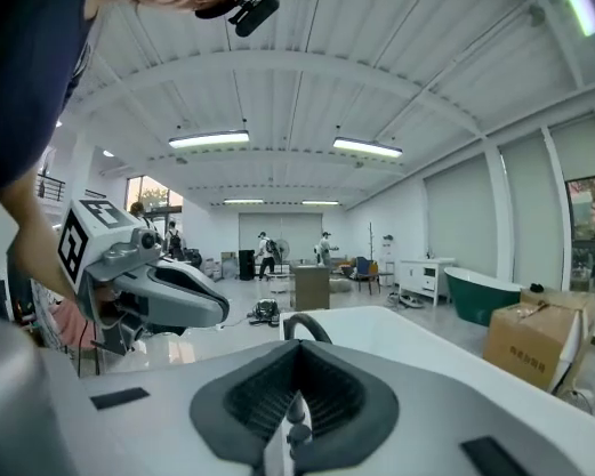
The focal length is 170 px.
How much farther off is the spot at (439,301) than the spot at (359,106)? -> Along the viewing axis, the spot at (439,301) lies beyond the spot at (359,106) by 34 centimeters.
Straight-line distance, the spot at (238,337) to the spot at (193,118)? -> In the real scene, the spot at (238,337) and the spot at (193,118) are separated by 300 centimeters, point to point.
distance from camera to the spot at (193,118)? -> The camera is separated from the spot at (193,118) by 201 centimeters.
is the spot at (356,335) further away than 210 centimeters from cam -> No
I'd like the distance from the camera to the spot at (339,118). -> The spot at (339,118) appears at a camera distance of 225 centimeters.
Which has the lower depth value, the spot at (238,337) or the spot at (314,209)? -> Of the spot at (314,209) and the spot at (238,337), the one nearer the lens is the spot at (238,337).
